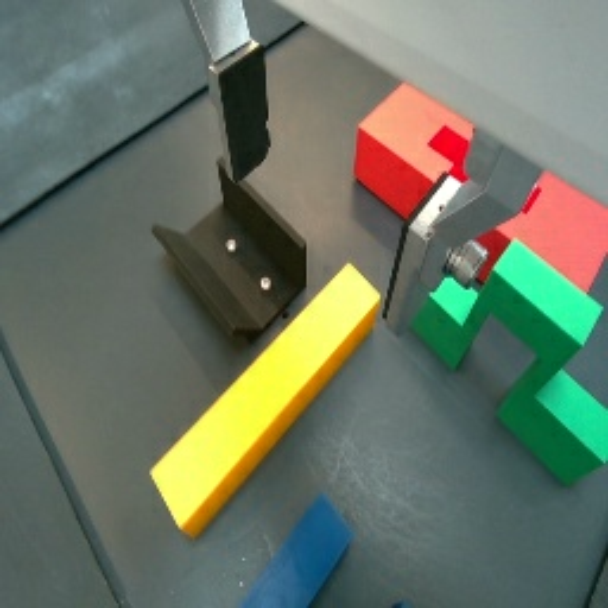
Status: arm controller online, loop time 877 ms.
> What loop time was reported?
The reported loop time was 877 ms.
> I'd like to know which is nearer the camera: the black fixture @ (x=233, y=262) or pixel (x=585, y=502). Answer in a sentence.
Of the black fixture @ (x=233, y=262) and pixel (x=585, y=502), the one in front from the camera's view is pixel (x=585, y=502).
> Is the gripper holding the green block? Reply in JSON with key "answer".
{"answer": "no"}
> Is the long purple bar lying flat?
The long bar is yellow, not purple.
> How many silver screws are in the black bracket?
There are two silver screws in the black bracket.
